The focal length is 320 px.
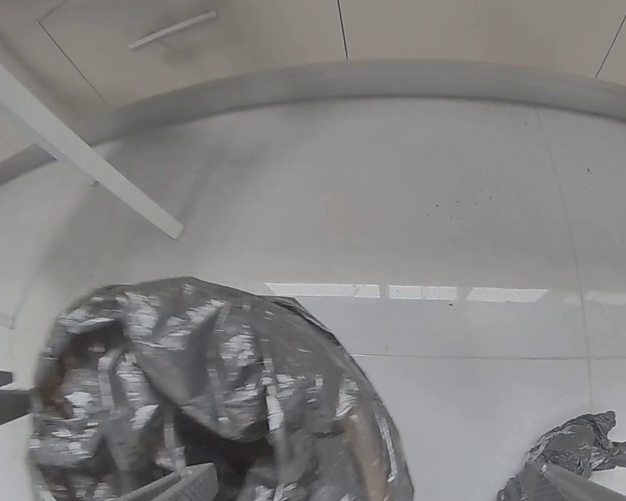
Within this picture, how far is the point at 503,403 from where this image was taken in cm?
30.1

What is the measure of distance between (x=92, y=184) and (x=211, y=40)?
1.448ft

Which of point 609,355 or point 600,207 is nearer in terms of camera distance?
point 609,355

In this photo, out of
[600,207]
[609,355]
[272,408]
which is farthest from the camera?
[600,207]

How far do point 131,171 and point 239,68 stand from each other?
326 mm

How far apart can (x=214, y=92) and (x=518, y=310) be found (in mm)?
637

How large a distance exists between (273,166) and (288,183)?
0.050 meters

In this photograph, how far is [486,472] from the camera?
270mm

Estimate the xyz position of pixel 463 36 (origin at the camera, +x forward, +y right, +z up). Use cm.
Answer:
(37.5, 19.2, 30.2)

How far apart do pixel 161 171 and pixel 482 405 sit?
26.35 inches

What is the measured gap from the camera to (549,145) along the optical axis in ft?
1.450

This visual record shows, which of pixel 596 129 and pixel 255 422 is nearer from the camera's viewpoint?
pixel 255 422

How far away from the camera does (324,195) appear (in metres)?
0.486

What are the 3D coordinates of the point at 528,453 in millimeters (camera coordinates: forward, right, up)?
(265, 245, -227)

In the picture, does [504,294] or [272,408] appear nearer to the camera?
[272,408]

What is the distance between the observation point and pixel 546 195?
1.326ft

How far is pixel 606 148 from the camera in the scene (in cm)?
41.7

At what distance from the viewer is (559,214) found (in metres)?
0.386

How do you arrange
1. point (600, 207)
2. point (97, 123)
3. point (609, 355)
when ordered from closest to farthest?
point (609, 355)
point (600, 207)
point (97, 123)

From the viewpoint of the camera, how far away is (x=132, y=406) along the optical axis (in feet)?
0.481

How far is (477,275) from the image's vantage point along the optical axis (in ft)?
1.238

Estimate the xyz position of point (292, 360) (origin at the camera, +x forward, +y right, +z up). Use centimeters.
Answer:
(13.2, -1.0, -4.7)

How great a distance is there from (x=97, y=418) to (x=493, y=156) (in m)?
0.559
